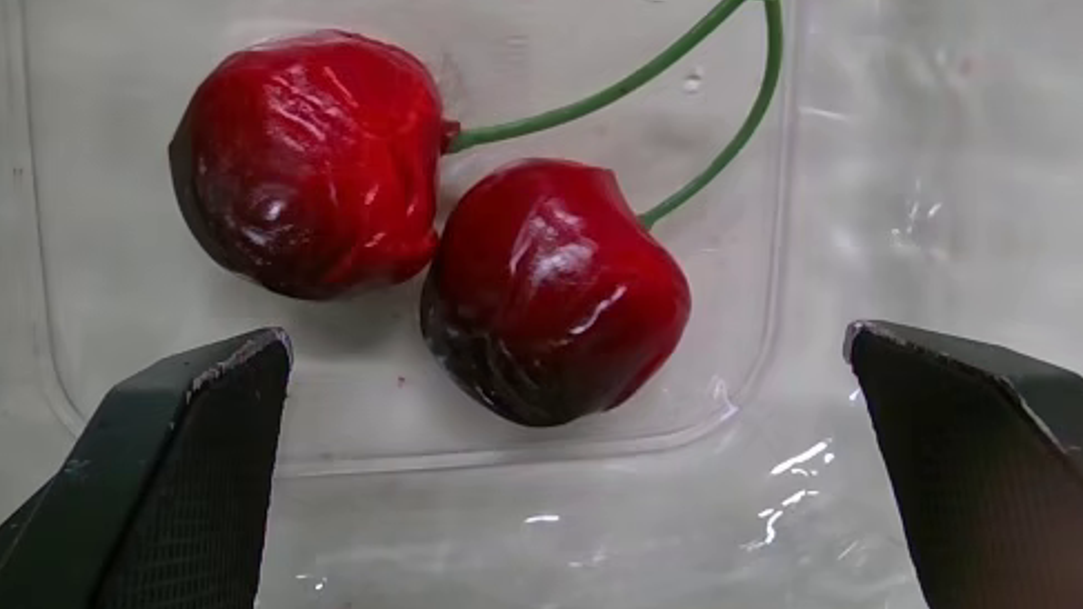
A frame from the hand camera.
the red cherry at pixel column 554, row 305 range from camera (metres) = 0.105
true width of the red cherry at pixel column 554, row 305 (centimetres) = 3.1
